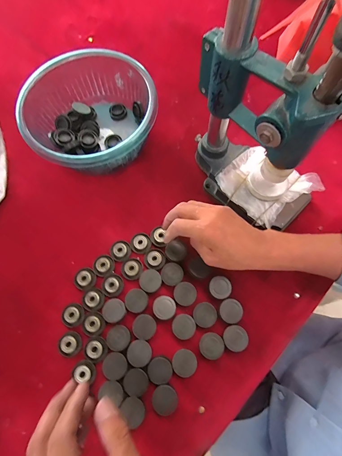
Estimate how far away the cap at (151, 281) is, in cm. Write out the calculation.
Edge pixels: (150, 268), (150, 293)
Real size ≈ 3.7 cm
Size in pixels = 293 − 268 = 25 px
Focal length ≈ 250 px
Distance = focal length × real size / size in pixels = 250 × 3.7 / 25 = 37.0 cm
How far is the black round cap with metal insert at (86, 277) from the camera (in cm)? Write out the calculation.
Edge pixels: (85, 268), (85, 290)
Real size ≈ 3.4 cm
Size in pixels = 290 − 268 = 22 px
Distance = focal length × real size / size in pixels = 250 × 3.4 / 22 = 38.6 cm
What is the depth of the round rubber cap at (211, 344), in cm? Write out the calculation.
Edge pixels: (211, 332), (211, 360)
Real size ≈ 3.8 cm
Size in pixels = 360 − 332 = 28 px
Distance = focal length × real size / size in pixels = 250 × 3.8 / 28 = 33.9 cm
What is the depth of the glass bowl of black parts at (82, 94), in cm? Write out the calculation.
Edge pixels: (15, 110), (158, 110)
Real size ≈ 23.8 cm
Size in pixels = 158 − 15 = 143 px
Distance = focal length × real size / size in pixels = 250 × 23.8 / 143 = 41.6 cm
